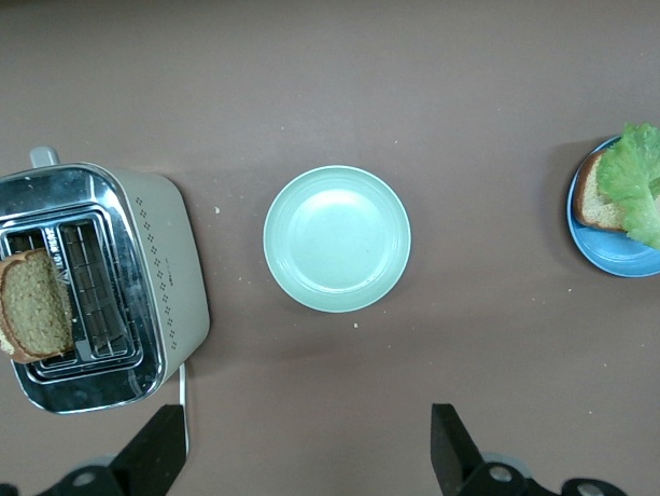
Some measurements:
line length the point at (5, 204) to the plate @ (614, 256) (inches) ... 29
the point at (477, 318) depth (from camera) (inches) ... 24
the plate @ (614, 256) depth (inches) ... 23
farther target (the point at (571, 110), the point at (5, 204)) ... point at (571, 110)
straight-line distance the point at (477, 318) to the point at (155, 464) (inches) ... 21
